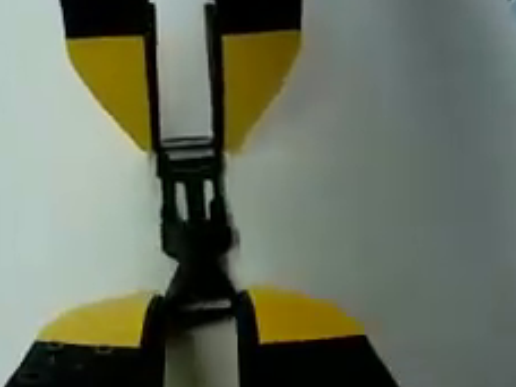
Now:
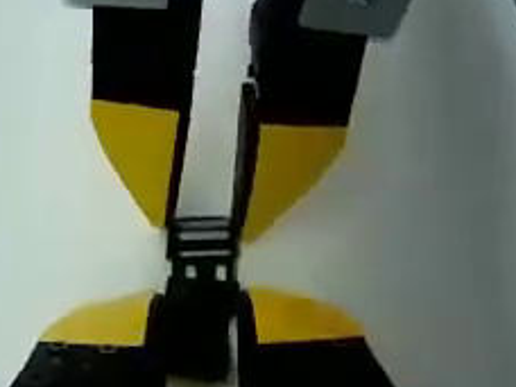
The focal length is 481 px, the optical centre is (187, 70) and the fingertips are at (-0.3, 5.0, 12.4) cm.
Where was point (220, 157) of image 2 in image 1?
[192, 81]
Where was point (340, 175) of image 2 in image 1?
[304, 84]
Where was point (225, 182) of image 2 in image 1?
[202, 101]
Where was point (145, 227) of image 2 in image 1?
[134, 154]
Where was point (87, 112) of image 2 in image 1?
[63, 51]
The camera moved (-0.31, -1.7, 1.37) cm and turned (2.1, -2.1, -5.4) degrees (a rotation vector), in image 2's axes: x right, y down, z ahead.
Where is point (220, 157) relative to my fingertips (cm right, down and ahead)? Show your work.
Same point in image 1: (192, 81)
Lens distortion: small
Corrected for the turn = (192, 81) rotated by (-2.1, 2.1, 5.4) degrees = (208, 100)
Parallax in y = 100 − 157 = -57 px
Pixels from centre = 100 − 70 = 30 px
Depth = (focal length × move down − pixels from centre × move ahead) / parallax = (481 × (-1.7) − 30 × 1.37) / (-57) = (-817.7 − 41.1) / (-57) = -858.8 / (-57) = 15.1 cm
Right of the camera = (x − centre x) × depth / focal length = (220 − 187) × 15.1 / 481 = 1.0 cm
Down from the camera = (y − centre y) × depth / focal length = (157 − 70) × 15.1 / 481 = 2.7 cm
Offset = (right, down, depth) − fingertips = (1.0, 2.7, 15.1) − (-0.3, 5.0, 12.4) = (1.3, -2.3, 2.7) cm
Would closing now pinch that exact spot? no
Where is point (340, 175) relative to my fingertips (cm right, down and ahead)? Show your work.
Same point in image 1: (304, 84)
Lens distortion: too large to triangulate
Estimated depth ≈ 15.1 cm
Right of the camera ≈ 5.1 cm
Down from the camera ≈ 3.5 cm
Offset = (right, down, depth) − fingertips = (5.1, 3.5, 15.1) − (-0.3, 5.0, 12.4) = (5.4, -1.5, 2.7) cm
Would closing now pinch that exact spot? no
